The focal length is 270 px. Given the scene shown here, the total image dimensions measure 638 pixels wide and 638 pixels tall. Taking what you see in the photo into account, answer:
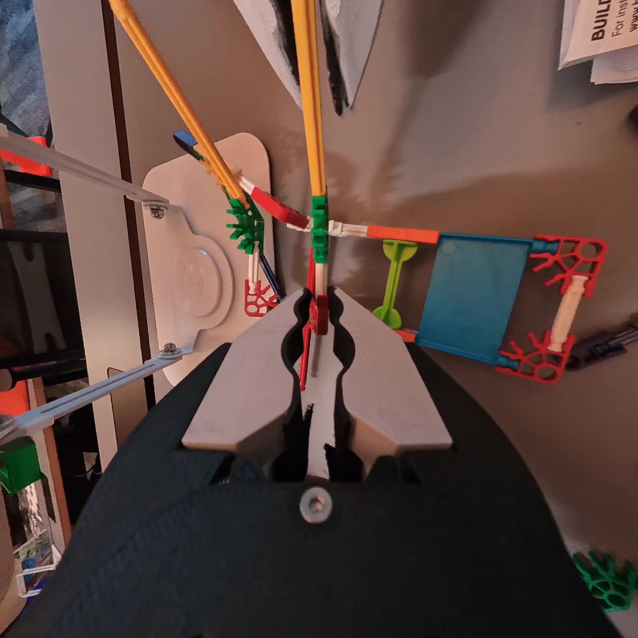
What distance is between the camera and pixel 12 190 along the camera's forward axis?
2700mm

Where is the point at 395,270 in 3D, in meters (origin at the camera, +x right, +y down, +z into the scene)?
(0.041, -0.026, 0.144)

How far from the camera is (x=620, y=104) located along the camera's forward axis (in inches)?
4.44

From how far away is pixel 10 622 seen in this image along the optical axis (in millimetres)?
1264

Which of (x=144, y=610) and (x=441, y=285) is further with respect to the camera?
(x=441, y=285)

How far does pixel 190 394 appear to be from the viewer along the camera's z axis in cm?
7.5

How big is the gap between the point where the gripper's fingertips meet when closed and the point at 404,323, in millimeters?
59

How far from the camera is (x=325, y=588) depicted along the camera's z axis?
0.131 feet

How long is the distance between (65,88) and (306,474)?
51.8 centimetres

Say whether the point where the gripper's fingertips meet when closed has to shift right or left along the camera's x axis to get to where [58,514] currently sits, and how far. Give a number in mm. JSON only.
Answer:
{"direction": "left", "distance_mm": 1208}

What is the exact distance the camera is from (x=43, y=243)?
983 millimetres

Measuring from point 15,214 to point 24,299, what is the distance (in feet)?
9.669

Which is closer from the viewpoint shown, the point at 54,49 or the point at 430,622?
the point at 430,622

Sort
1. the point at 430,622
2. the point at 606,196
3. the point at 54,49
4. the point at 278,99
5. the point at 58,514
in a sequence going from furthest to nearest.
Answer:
the point at 58,514, the point at 54,49, the point at 278,99, the point at 606,196, the point at 430,622

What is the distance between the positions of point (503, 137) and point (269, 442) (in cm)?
17.3

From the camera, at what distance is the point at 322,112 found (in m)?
0.176

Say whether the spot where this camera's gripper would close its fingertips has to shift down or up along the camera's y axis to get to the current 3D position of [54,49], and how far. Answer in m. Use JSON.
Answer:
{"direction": "up", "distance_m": 0.313}

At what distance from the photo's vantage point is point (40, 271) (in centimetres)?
97.1

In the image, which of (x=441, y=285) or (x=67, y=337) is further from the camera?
(x=67, y=337)

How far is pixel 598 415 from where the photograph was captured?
0.130 meters

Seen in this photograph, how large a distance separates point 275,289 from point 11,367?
1.205 m

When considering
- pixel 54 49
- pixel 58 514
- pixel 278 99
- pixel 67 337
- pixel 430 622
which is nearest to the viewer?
pixel 430 622

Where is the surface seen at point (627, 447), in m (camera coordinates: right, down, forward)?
(0.146, 0.061, 0.127)

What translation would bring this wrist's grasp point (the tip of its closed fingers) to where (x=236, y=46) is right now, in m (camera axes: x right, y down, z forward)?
(-0.062, -0.188, 0.049)

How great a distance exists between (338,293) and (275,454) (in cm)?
7.3

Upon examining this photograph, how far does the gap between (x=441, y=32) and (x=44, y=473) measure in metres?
1.958

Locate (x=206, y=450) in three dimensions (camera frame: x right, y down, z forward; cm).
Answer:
(-2.6, 3.1, 6.2)
